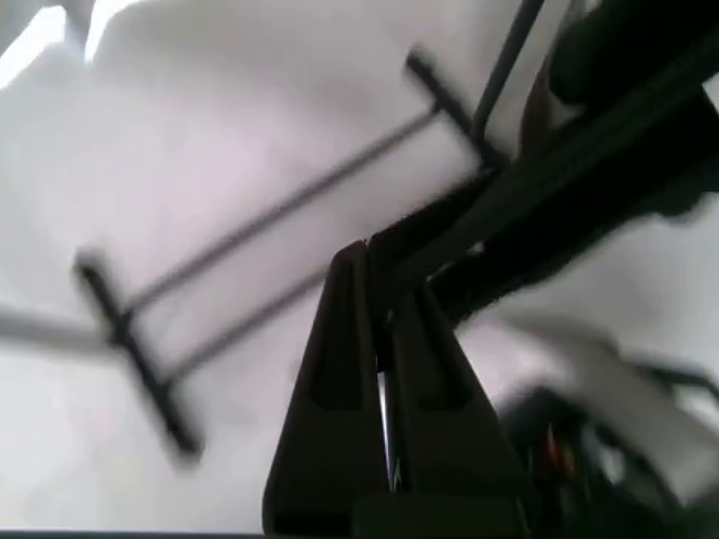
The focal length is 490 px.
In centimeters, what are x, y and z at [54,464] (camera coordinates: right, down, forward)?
(-49.0, 31.5, 73.8)

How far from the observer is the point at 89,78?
0.909 metres

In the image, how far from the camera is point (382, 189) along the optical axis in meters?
0.891

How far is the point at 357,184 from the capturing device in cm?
88.9

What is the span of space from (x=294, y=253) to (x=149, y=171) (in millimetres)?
318

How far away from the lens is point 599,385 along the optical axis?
1.831 ft

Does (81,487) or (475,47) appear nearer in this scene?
(81,487)

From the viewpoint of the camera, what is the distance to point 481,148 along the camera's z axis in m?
0.906

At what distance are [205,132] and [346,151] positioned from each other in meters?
0.270

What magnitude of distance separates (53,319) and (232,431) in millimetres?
371

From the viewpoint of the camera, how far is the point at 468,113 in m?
0.930

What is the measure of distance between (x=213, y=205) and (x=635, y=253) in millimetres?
760

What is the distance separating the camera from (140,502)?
73.3cm

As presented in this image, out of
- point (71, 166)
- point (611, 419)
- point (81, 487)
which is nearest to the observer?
point (611, 419)

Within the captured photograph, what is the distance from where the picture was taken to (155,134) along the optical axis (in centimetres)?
89.4

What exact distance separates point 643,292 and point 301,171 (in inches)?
25.27

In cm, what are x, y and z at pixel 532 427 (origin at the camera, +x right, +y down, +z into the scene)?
(20.4, 18.7, 58.3)

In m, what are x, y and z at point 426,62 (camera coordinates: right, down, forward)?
(0.128, -0.404, 0.951)

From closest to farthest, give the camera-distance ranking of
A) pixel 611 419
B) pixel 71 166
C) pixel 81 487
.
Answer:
pixel 611 419 → pixel 81 487 → pixel 71 166

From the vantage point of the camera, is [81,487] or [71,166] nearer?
[81,487]

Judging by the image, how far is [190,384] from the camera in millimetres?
782

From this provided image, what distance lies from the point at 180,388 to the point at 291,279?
259 millimetres
